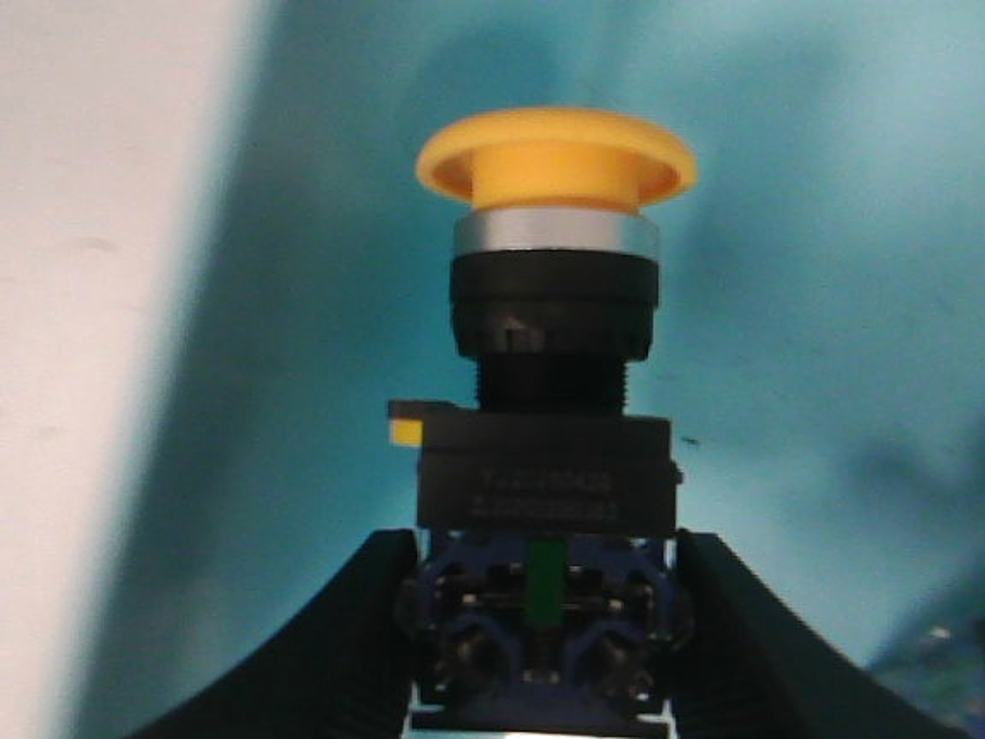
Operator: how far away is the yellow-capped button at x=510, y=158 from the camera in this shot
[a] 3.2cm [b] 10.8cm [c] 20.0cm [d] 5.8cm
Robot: b
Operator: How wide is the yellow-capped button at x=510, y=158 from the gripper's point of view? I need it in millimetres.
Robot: 12mm
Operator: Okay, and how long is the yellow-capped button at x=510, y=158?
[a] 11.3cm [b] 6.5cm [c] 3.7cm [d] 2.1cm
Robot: c
